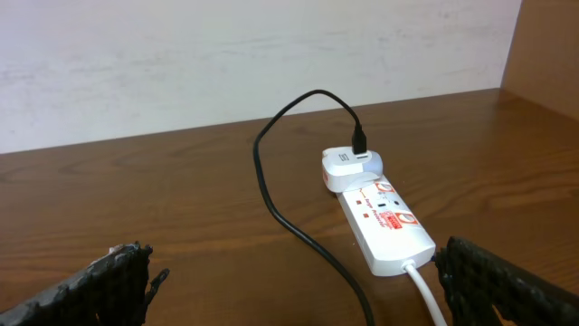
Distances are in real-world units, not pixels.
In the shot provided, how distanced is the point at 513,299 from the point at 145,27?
59.9 cm

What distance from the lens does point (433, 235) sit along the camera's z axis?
30.7 cm

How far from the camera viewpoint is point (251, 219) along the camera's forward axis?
0.353m

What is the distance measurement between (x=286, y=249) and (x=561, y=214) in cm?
30.0

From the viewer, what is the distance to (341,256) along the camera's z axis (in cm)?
29.4

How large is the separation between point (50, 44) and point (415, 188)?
0.637 metres

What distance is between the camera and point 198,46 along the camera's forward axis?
0.538m

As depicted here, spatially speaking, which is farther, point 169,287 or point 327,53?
point 327,53

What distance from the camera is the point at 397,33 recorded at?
570mm

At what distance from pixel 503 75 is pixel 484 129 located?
9.71 inches

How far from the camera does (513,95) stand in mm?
600

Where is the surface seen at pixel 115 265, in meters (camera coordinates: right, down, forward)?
(-0.048, 0.029, 0.081)

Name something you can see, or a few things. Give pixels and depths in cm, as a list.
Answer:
- white adapter (351, 167): 34.0 cm
- socket (387, 223): 29.4 cm

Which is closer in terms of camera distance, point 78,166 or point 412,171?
point 412,171

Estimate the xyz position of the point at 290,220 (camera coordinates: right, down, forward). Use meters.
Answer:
(0.005, 0.070, 0.347)

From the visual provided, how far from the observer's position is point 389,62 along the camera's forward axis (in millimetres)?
598

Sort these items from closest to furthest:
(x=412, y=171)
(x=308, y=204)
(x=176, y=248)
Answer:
(x=176, y=248)
(x=308, y=204)
(x=412, y=171)

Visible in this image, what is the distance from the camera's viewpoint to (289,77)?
58.8 centimetres
